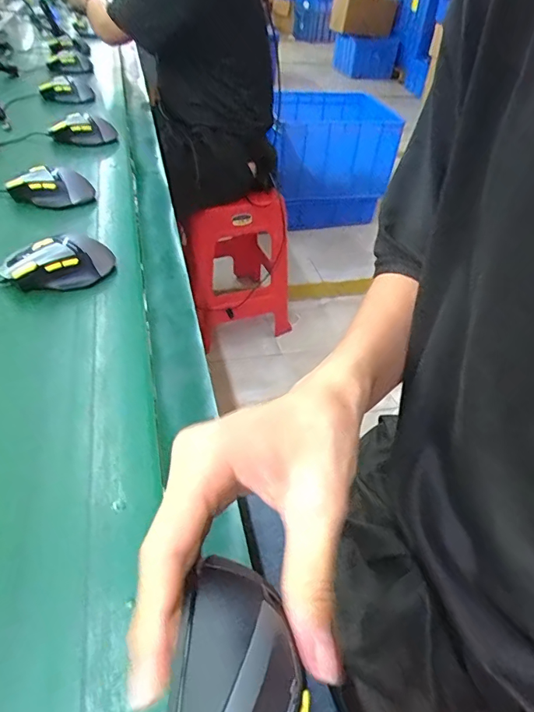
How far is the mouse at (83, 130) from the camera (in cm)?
89.5
